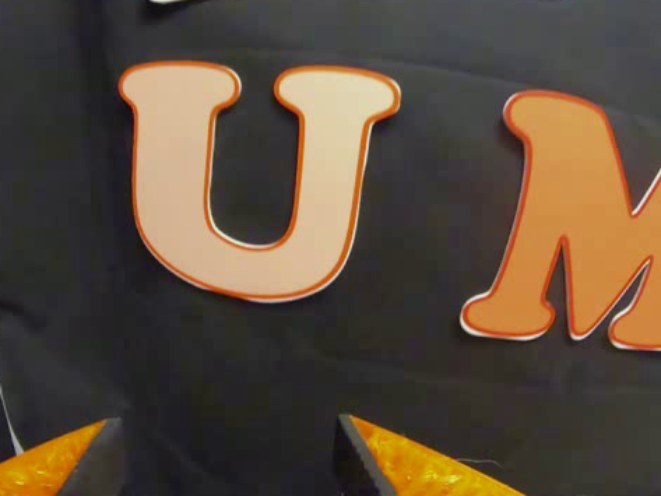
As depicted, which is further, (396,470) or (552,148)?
(552,148)

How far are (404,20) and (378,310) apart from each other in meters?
0.385

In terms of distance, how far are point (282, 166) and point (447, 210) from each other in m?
0.198

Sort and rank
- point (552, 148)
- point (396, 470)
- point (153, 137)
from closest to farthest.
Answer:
point (396, 470) < point (552, 148) < point (153, 137)

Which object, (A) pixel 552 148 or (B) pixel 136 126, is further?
(B) pixel 136 126

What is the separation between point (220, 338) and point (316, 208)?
233mm

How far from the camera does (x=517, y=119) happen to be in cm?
44.9

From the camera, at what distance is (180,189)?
21.18 inches

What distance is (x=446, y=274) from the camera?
502 millimetres

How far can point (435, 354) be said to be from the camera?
51.7cm

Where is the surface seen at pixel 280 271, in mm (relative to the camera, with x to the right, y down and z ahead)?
(-61, 33, 539)

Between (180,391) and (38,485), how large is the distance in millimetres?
572

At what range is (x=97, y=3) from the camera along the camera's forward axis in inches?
19.65

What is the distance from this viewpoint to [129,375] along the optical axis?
0.639 m

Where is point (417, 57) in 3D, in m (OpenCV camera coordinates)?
(0.108, -0.239, 0.459)

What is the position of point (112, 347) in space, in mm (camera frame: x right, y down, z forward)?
(-336, 182, 626)

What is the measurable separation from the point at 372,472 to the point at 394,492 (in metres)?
0.012

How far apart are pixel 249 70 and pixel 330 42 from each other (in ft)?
0.344

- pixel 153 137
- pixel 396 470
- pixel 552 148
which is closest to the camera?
pixel 396 470

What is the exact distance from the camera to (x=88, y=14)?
0.508m

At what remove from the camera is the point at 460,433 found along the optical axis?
20.86 inches

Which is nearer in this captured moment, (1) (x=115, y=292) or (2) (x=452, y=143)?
(2) (x=452, y=143)

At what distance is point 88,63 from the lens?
0.530 m
